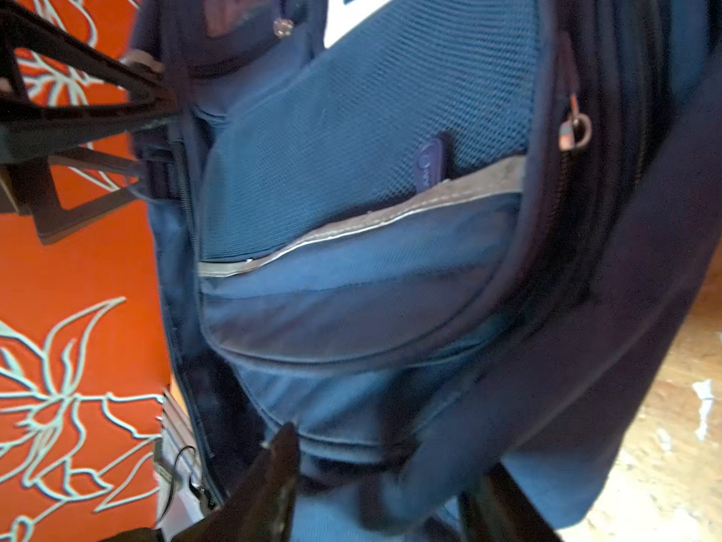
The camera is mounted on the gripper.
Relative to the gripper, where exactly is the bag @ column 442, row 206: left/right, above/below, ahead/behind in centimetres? right: 2.2 cm, up: 5.9 cm, forward: 3.1 cm
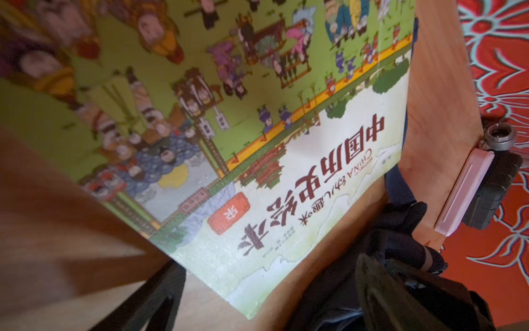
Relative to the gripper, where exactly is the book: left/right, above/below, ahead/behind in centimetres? left: 1.7 cm, up: 7.0 cm, forward: 1.1 cm
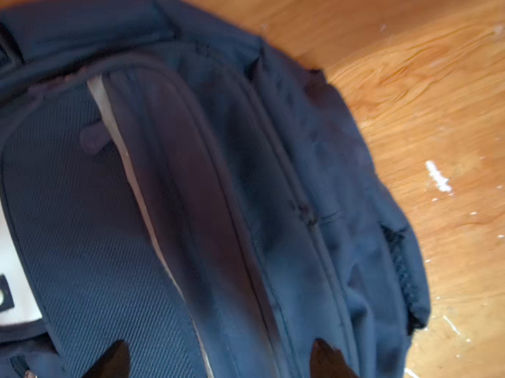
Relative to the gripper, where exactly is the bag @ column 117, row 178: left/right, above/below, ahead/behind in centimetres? left: 5.9 cm, up: 3.7 cm, forward: 8.5 cm
